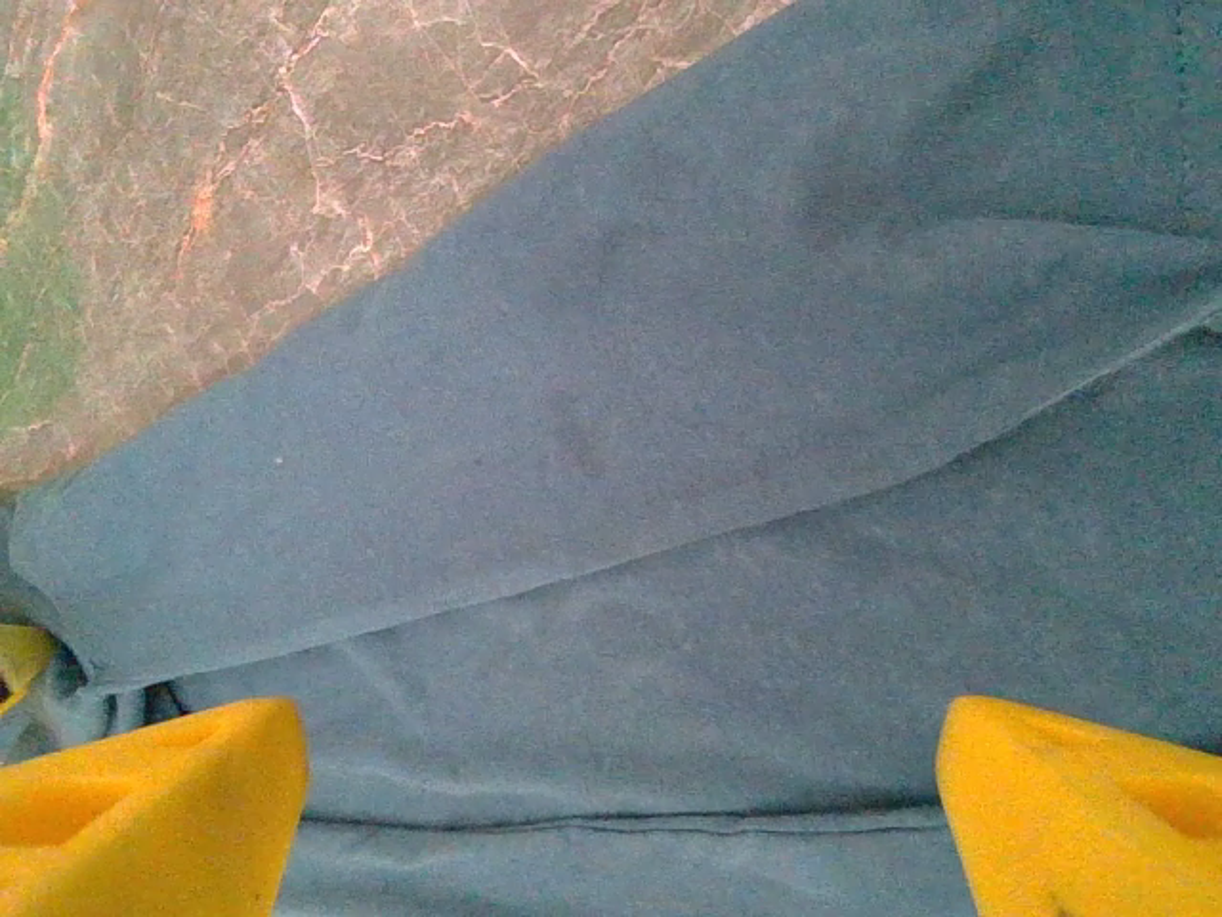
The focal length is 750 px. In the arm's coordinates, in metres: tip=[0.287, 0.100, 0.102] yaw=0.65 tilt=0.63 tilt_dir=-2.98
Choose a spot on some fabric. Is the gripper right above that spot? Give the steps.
Fabric: pixel (791, 425)
Going straight down, the gripper lands at: (829, 556)
Offset right in the picture ~ -0.010 m
Offset up in the picture ~ 0.029 m
Picture right, in the arm's axes = (cos(yaw), sin(yaw)) = (cos(0.65), sin(0.65)) = (0.796, 0.605)
Picture up, in the arm's axes = (-sin(yaw), cos(yaw)) = (-0.605, 0.796)
Move = offset right * picture right + offset up * picture up = -0.010 * (0.796, 0.605) + 0.029 * (-0.605, 0.796) = (-0.026, 0.017) m
New position = tip + move = (0.287, 0.100) + (-0.026, 0.017) = (0.261, 0.117) m
Length of the move = sqrt((-0.026)**2 + 0.017**2) = 0.031 m
Lined up (within 0.02 m)? 0.031 >= 0.02, so no
